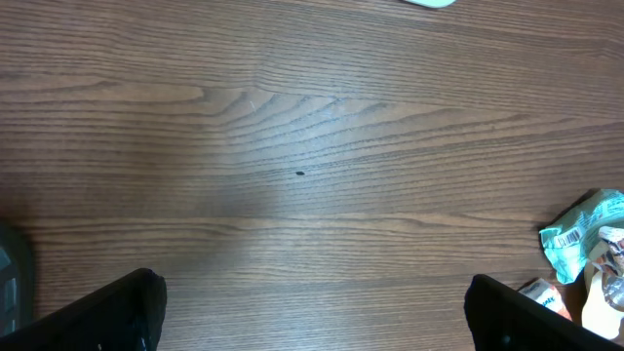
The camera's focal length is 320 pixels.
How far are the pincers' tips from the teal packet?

It's 42.1 cm.

